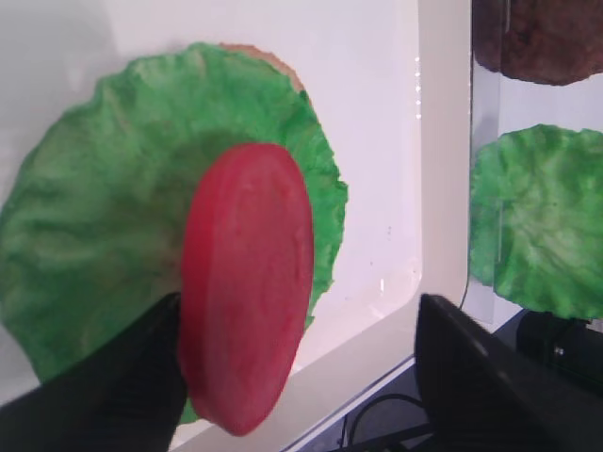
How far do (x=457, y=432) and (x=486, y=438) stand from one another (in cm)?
1.5

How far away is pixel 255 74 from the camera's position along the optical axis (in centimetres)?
15.1

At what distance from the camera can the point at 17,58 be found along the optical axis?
0.413 ft

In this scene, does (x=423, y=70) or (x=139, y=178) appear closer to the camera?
(x=139, y=178)

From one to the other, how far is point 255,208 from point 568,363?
40.9 centimetres

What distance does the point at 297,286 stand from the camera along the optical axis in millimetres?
141

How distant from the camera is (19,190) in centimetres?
11.3

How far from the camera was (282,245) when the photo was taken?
0.429ft

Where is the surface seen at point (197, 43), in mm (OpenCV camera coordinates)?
(-32, -49, 140)

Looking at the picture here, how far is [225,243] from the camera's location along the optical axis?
106 mm

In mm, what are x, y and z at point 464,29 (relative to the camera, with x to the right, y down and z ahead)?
(77, -83, 222)

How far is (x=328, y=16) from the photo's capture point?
0.627 ft

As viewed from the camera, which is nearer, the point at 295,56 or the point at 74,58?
the point at 74,58

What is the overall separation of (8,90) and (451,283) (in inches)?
8.98

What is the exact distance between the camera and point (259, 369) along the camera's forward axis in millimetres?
124

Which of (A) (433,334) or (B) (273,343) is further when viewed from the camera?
(B) (273,343)

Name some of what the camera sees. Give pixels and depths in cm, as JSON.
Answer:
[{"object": "lettuce", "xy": [93, 245], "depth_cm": 12.7}, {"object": "red tomato slice", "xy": [247, 283], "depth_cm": 11.5}]

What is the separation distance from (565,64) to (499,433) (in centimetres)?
19.6
